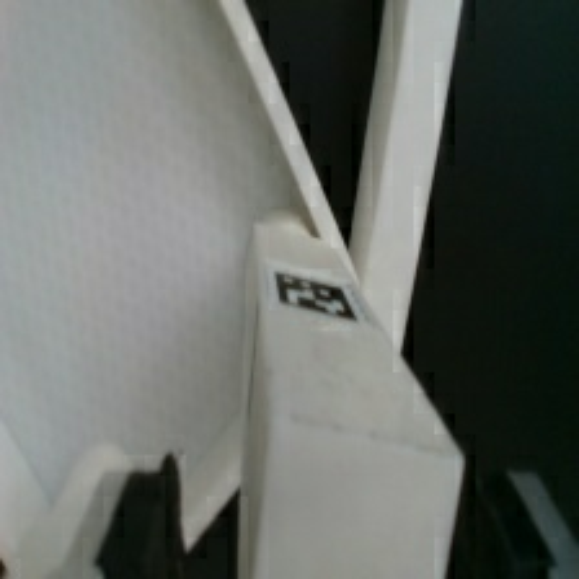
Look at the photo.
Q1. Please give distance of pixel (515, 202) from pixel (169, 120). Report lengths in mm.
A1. 164 mm

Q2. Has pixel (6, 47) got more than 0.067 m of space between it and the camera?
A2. yes

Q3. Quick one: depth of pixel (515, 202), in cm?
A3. 20.0 cm

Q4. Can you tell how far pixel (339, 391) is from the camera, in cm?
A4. 6.7 cm

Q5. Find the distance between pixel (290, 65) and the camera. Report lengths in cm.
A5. 17.8 cm

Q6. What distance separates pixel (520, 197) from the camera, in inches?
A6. 7.9 in

